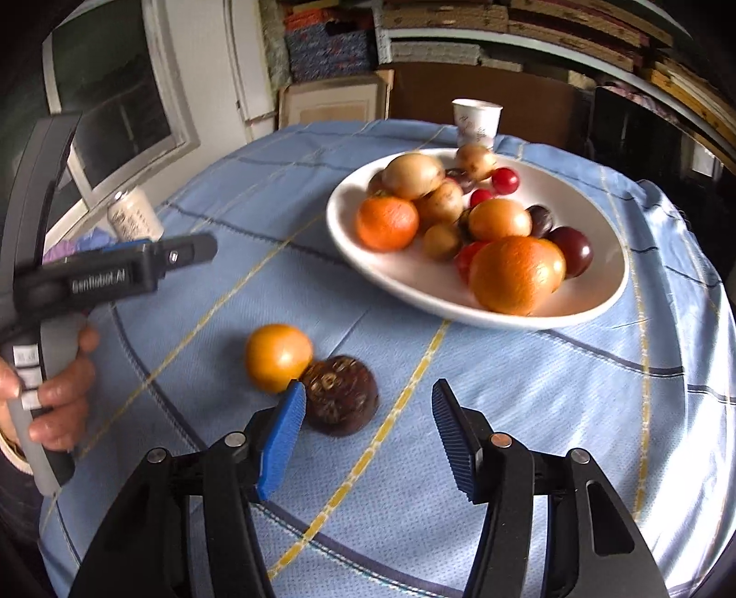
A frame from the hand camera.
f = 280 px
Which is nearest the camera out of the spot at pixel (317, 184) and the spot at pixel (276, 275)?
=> The spot at pixel (276, 275).
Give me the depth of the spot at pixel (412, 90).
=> 953 millimeters.
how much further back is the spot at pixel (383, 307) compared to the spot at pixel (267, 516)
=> 79 millimeters.
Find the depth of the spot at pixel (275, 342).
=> 136 millimeters.
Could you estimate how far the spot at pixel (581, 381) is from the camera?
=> 136 millimeters.
